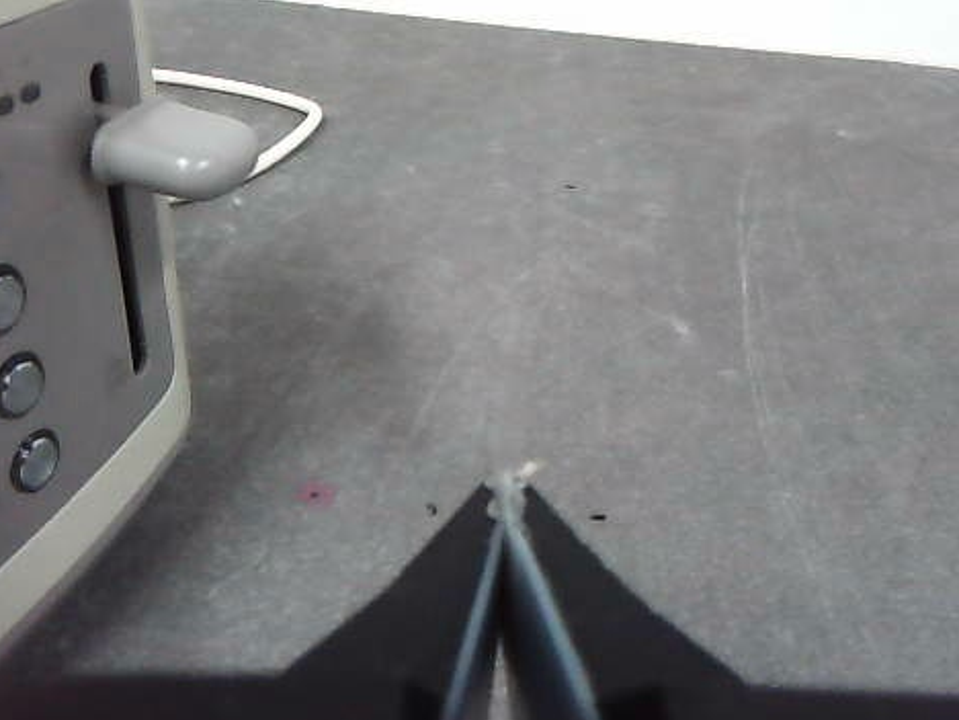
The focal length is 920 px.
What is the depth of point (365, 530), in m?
0.279
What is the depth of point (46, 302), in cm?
19.4
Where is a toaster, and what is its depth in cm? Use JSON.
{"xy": [23, 388], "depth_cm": 19.4}
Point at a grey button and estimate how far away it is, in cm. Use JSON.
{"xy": [37, 454], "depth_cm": 20.2}
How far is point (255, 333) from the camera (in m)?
0.354
